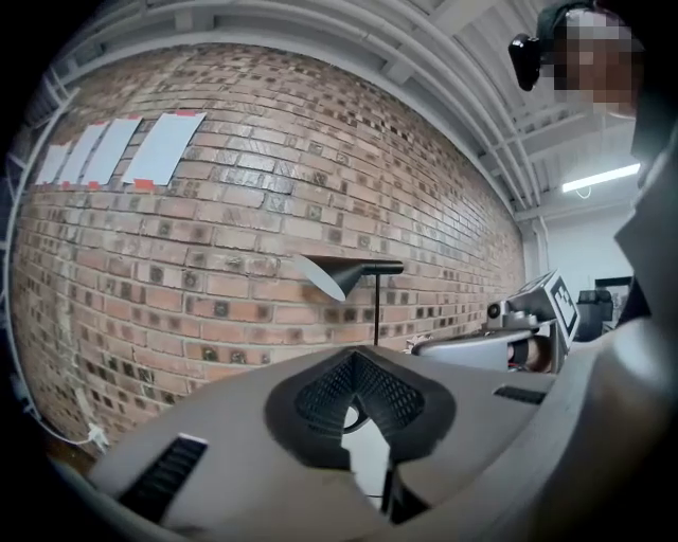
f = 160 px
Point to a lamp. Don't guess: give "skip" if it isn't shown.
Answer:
(350, 273)
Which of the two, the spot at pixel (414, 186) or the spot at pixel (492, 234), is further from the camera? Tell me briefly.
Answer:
Probably the spot at pixel (492, 234).
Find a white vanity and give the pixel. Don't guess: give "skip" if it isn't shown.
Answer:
skip
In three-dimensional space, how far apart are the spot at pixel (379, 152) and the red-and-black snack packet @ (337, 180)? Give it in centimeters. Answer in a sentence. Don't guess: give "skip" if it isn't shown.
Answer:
skip
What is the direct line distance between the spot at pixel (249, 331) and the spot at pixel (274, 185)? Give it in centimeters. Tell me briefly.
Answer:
Estimated: 40.9 cm.
